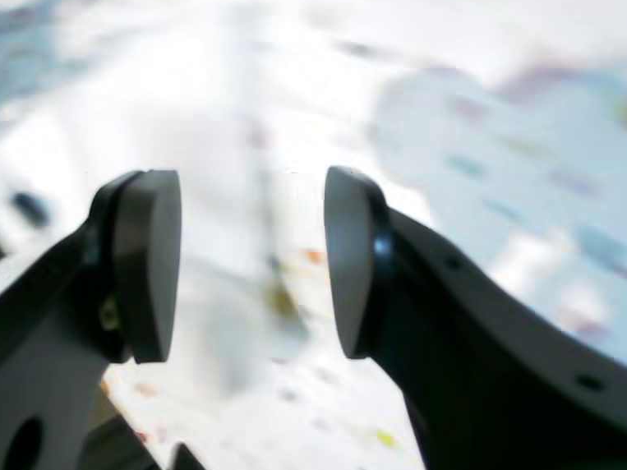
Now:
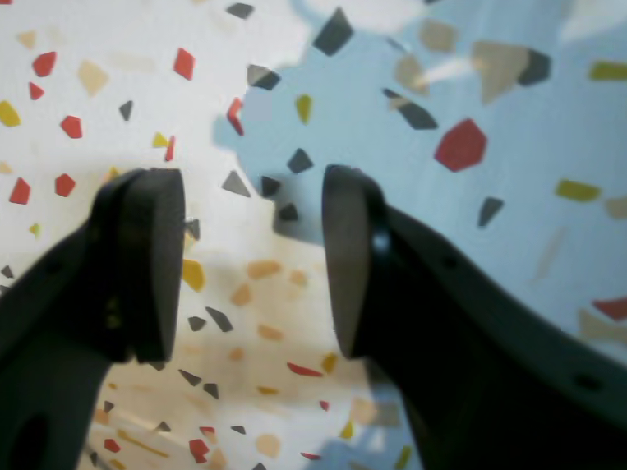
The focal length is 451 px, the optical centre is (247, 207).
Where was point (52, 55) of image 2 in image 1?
hidden
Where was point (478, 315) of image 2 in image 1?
on the gripper
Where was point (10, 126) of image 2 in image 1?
hidden
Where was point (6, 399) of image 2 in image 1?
on the gripper
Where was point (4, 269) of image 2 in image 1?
out of view
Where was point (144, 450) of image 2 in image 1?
out of view
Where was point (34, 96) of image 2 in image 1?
hidden
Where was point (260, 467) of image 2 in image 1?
out of view
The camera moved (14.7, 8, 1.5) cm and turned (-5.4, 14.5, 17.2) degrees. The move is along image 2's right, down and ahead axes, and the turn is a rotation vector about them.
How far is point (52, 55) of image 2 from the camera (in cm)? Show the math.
Match in image 1: hidden, so can't triangulate
Estimated depth ≈ 15.4 cm
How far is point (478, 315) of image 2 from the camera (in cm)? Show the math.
Match in image 1: it moves with the camera, so can't triangulate
Estimated depth ≈ 6.5 cm
